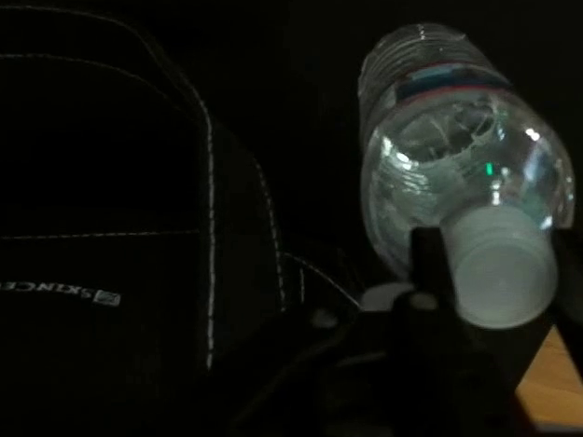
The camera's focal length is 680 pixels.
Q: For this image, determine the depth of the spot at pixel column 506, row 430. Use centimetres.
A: About 8 cm from the camera.
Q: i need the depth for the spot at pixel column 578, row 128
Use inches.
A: I'd estimate 16 in.
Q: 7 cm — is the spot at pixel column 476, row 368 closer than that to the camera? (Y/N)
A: N
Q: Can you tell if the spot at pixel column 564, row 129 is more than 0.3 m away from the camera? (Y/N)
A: Y
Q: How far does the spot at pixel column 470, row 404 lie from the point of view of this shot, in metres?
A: Approximately 0.09 m.
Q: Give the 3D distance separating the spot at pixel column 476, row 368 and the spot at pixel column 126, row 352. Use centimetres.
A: Roughly 20 cm in a straight line.
